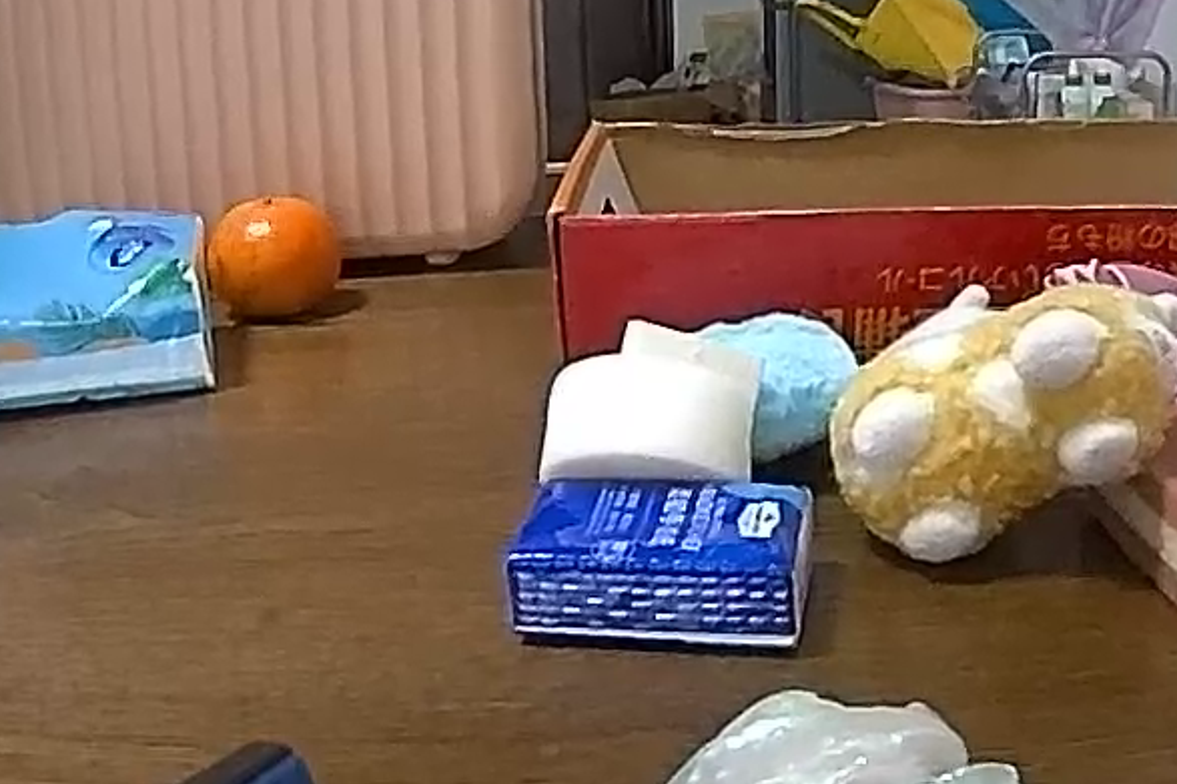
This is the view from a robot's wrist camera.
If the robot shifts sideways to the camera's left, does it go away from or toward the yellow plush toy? away from
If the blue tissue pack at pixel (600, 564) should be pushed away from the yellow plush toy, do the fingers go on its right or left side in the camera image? right
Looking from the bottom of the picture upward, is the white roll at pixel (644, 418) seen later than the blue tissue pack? yes
